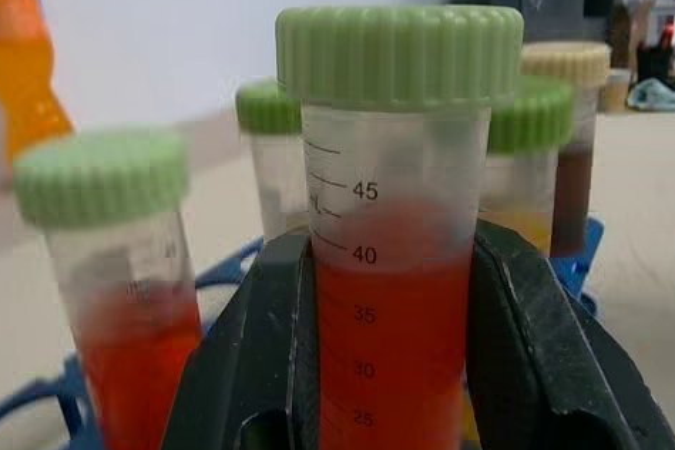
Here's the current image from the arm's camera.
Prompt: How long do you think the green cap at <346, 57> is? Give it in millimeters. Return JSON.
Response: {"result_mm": 31}

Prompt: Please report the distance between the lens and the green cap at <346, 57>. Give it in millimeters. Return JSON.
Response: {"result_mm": 66}

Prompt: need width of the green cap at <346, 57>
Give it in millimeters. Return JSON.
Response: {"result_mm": 12}

